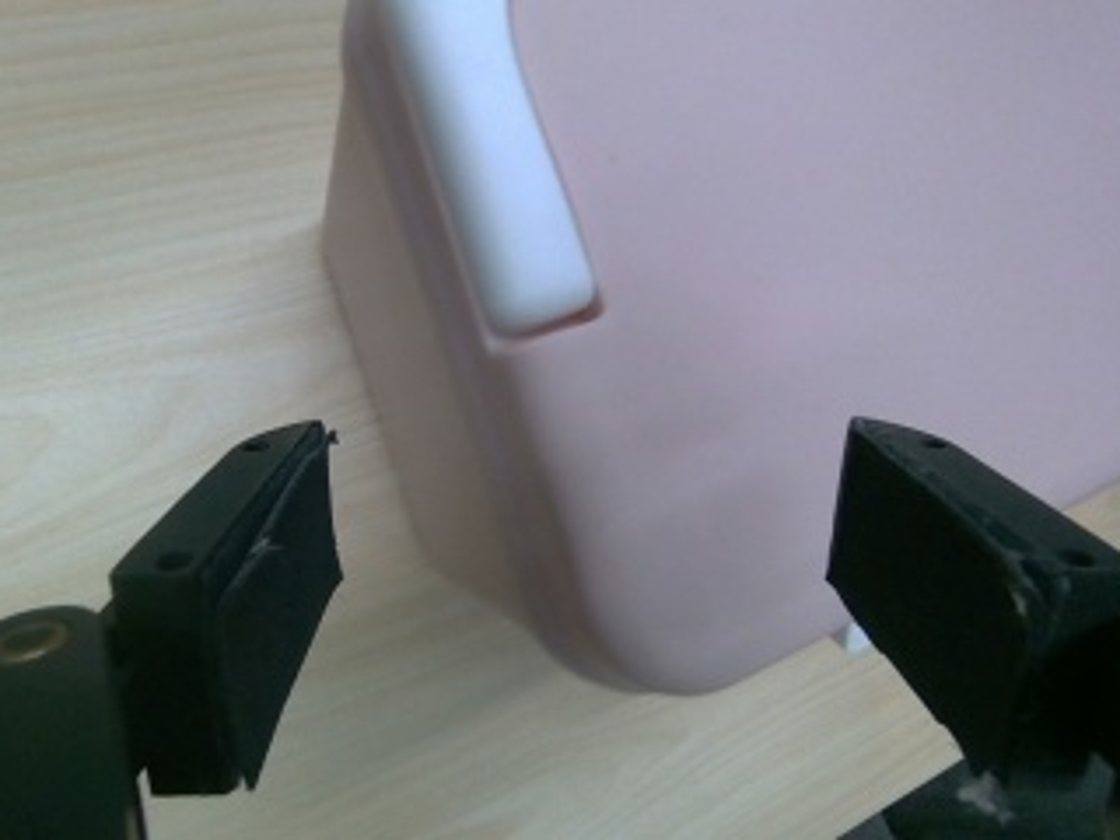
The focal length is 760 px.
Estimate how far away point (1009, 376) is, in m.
0.169
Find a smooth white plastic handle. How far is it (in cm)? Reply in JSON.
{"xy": [453, 43], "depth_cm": 12.7}
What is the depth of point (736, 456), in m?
0.145
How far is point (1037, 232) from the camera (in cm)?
17.4
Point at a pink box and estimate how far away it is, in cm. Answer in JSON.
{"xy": [719, 222], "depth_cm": 14.6}
